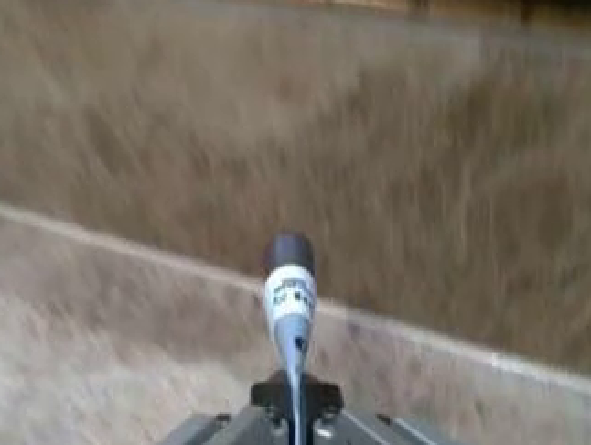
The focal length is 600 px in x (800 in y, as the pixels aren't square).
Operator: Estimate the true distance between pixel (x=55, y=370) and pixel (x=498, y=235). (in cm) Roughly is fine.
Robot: 22 cm.
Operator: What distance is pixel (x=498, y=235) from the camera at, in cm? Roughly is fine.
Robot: 26 cm.
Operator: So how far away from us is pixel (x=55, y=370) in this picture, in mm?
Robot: 299 mm.
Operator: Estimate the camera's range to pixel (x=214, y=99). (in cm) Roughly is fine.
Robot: 28 cm.
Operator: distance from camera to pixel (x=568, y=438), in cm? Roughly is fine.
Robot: 26 cm.
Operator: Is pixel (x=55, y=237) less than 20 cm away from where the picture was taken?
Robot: No.
